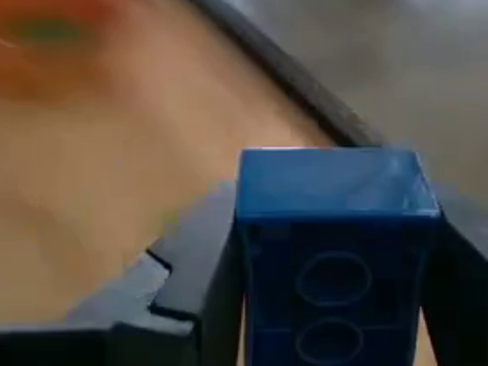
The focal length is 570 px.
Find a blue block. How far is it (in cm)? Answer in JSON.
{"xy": [338, 214], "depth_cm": 8.3}
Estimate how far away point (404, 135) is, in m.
2.026
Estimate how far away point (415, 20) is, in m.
2.811
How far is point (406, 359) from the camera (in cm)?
9.5
